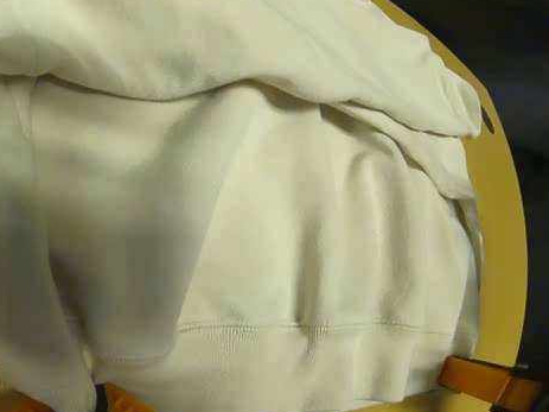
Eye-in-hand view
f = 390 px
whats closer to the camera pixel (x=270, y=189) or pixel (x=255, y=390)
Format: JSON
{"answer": "pixel (x=255, y=390)"}
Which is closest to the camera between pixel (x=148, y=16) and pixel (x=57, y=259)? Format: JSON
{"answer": "pixel (x=57, y=259)"}
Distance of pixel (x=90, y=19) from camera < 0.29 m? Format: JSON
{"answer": true}
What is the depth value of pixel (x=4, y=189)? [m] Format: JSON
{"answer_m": 0.104}
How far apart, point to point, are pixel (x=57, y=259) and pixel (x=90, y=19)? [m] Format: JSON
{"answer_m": 0.111}
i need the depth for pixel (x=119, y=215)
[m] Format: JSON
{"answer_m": 0.127}
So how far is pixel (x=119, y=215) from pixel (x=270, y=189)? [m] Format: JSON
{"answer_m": 0.076}
